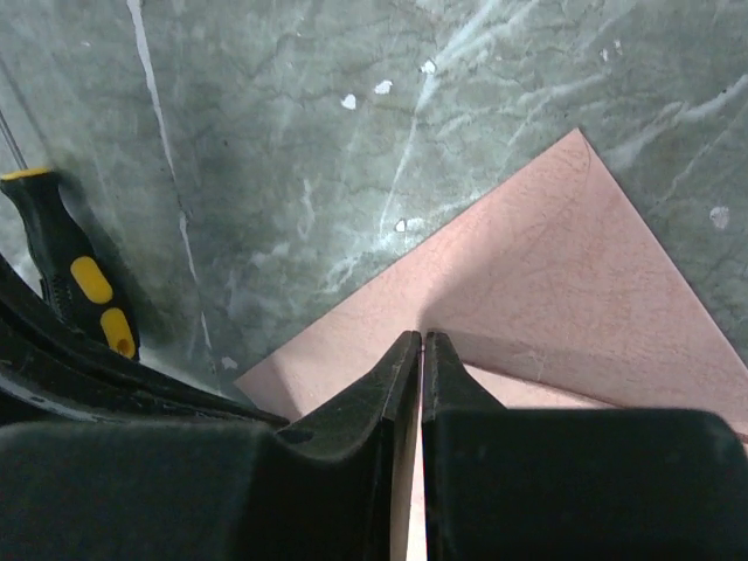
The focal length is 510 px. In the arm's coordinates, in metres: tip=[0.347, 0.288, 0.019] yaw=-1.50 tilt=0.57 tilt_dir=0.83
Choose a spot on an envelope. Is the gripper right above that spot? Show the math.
Envelope: pixel (546, 281)
Spot straight below the gripper: (433, 330)
Error right in the image ≈ 0.033 m
Error up in the image ≈ 0.023 m
Image right, in the arm's axes = (cos(yaw), sin(yaw)) = (cos(-1.50), sin(-1.50)) = (0.071, -0.997)
Image up, in the arm's axes = (-sin(yaw), cos(yaw)) = (0.997, 0.071)
Move = error right × image right + error up × image up = 0.033 × (0.071, -0.997) + 0.023 × (0.997, 0.071) = (0.025, -0.031) m
New position = tip + move = (0.347, 0.288) + (0.025, -0.031) = (0.372, 0.257) m
Distance to move = √(0.025² + (-0.031)²) = 0.040 m
Lined up (within 0.02 m)? 0.040 ≥ 0.02, so no
